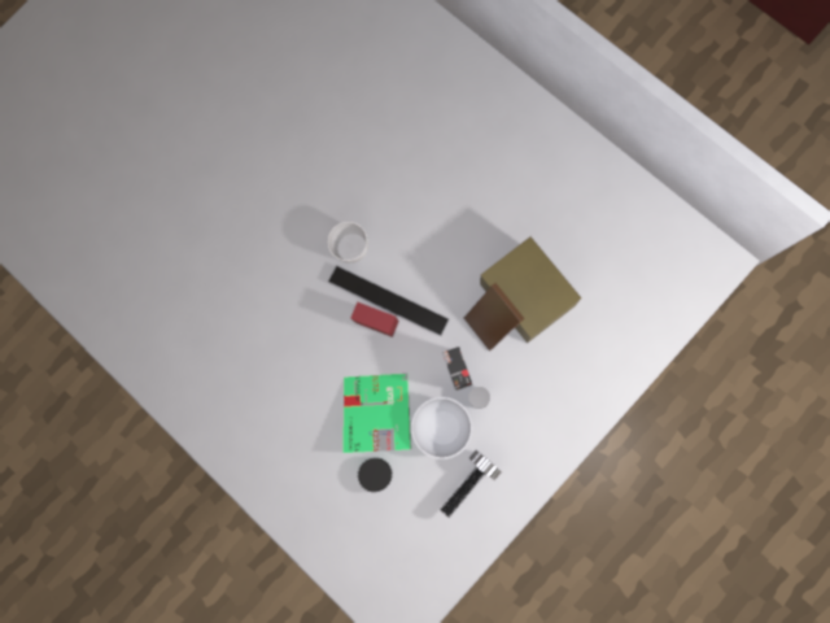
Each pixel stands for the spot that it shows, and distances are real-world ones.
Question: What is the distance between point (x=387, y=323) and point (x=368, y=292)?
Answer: ~2.9 inches.

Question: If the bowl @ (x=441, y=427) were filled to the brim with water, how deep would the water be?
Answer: ~1.5 inches.

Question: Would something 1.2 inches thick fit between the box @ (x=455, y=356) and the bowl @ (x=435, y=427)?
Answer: No.

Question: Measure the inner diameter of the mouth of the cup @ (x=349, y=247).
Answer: ~2.2 inches.

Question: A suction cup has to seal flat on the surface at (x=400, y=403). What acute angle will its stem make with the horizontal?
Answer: ~74°.

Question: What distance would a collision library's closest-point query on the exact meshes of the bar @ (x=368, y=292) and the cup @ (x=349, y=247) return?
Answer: ~0.4 inches.

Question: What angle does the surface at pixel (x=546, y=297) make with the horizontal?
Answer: ~0°.

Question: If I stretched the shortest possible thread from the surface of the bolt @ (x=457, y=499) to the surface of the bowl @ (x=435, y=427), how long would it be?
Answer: ~0.5 inches.

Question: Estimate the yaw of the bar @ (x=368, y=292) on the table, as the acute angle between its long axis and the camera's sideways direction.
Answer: ~26°.

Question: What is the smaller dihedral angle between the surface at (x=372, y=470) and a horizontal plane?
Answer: ~0°.

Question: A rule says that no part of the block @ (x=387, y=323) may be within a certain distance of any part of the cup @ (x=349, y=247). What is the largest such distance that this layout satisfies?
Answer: ~2.5 inches.

